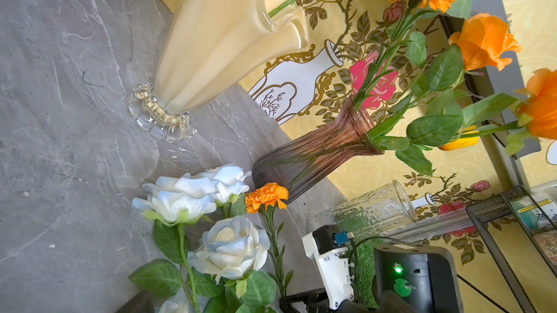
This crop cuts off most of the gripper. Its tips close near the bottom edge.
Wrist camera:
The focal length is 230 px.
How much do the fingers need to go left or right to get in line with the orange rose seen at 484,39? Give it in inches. 11.0 right
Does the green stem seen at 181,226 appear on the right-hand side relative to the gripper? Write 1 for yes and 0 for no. 0
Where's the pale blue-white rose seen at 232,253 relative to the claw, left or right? left
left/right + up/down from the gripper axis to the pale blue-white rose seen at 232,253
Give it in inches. 1.2 left, 3.4 down
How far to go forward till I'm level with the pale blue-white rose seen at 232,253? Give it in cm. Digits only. 11.2
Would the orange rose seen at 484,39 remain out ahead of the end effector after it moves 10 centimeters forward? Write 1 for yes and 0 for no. 1
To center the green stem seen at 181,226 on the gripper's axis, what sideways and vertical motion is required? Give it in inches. 3.8 left, 3.5 down
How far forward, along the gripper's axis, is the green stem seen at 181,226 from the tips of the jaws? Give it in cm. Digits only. 15.6
